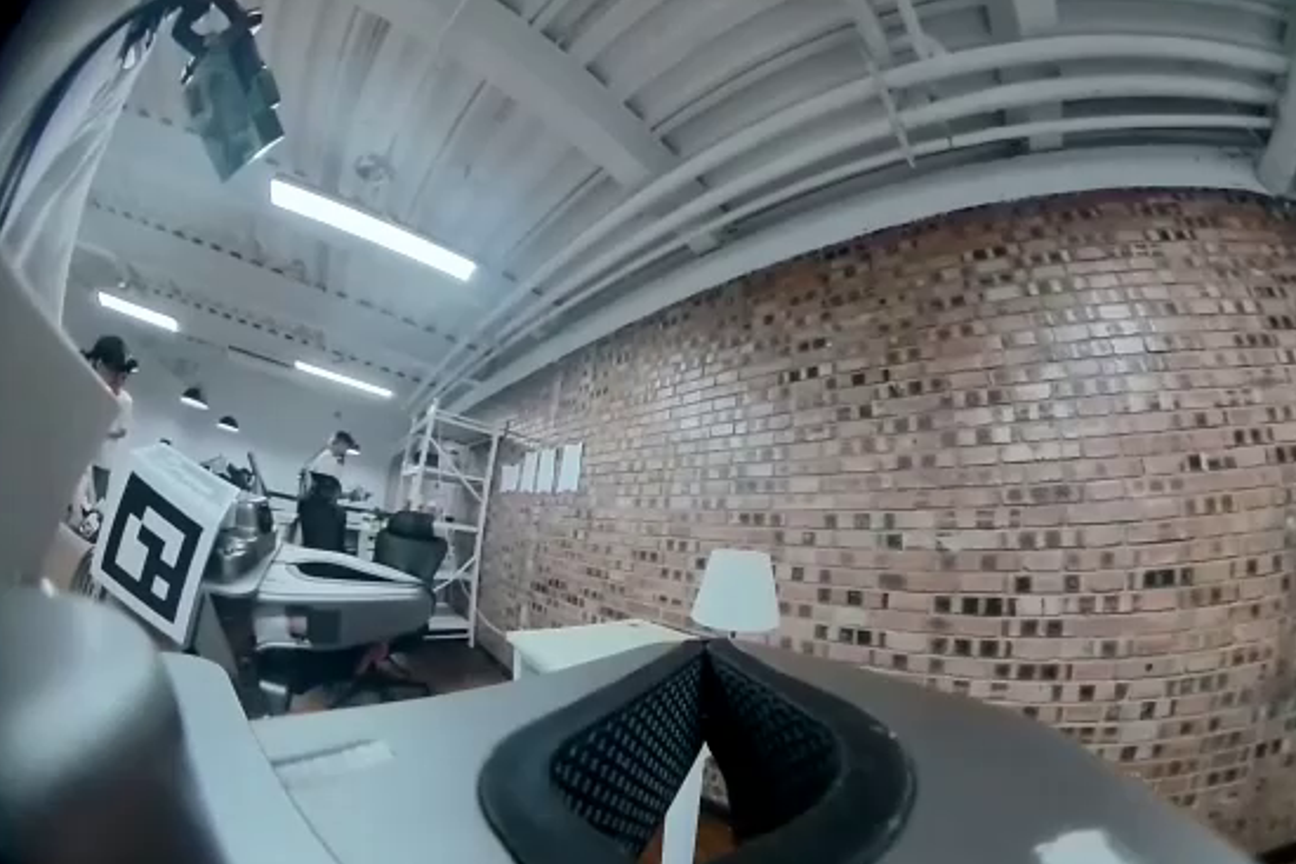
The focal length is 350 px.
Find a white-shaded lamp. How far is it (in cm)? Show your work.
Pixel: (738, 594)
Edge pixels: (701, 590), (774, 590)
Size in pixels = 774 − 701 = 73 px
Real size ≈ 16.6 cm
Distance = focal length × real size / size in pixels = 350 × 16.6 / 73 = 79.6 cm
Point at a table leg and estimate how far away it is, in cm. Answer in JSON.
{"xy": [686, 796], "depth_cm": 55.8}
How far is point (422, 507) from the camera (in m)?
2.44
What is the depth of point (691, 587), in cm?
137.2
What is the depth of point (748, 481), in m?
1.32
